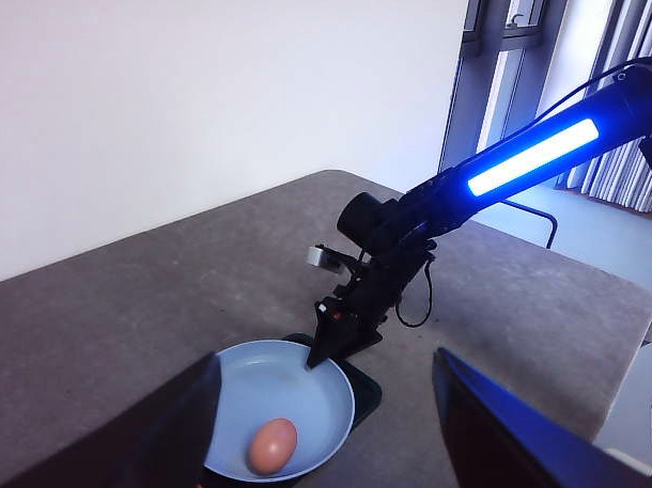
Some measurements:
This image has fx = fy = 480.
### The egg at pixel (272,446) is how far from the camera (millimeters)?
503 millimeters

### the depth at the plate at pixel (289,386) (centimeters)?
61.4 centimeters

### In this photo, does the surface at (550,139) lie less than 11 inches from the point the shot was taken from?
Nope

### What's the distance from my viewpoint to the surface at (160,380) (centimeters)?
61.3 centimeters

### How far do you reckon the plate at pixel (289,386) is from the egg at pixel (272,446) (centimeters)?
11.5 centimeters

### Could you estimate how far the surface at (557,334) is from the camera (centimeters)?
75.6 centimeters

